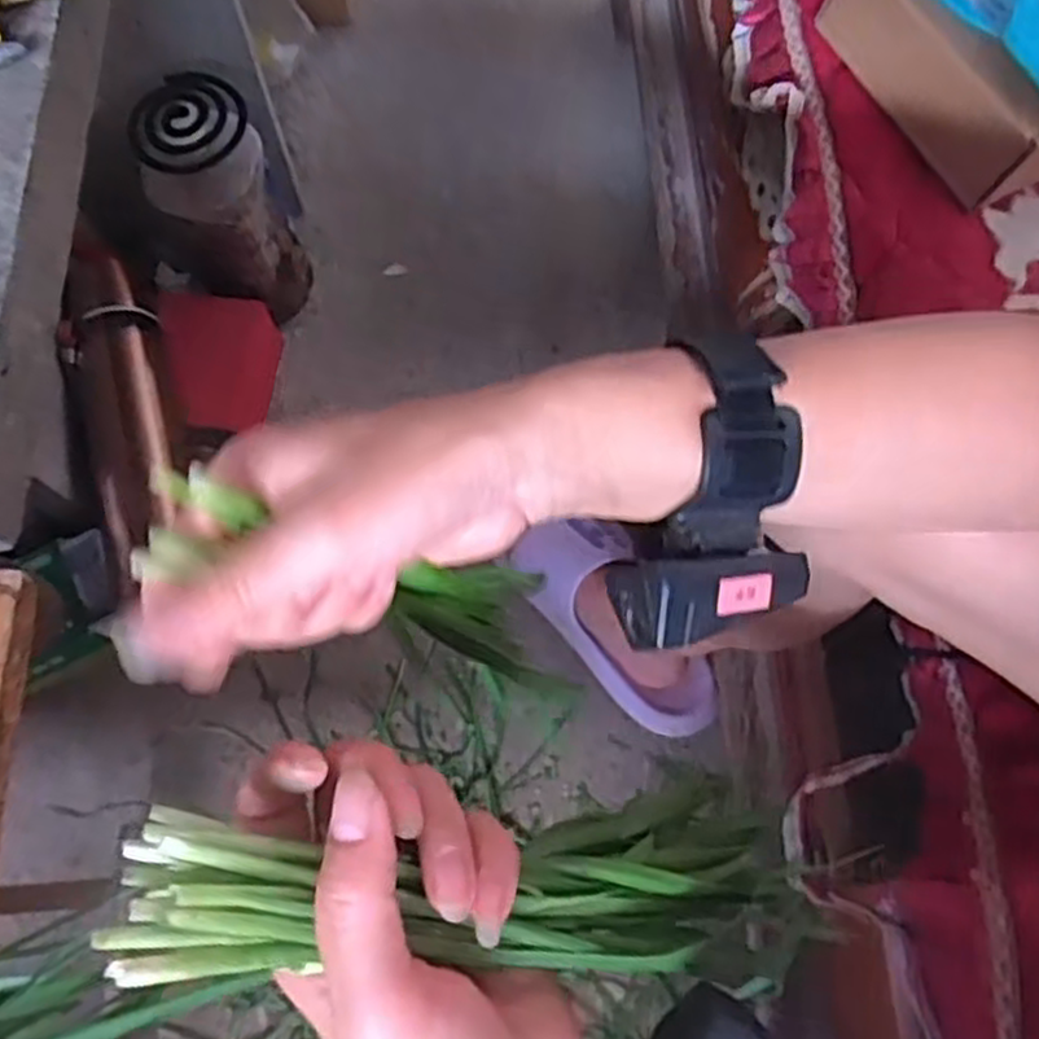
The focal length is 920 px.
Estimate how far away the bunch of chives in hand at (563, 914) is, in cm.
28.9
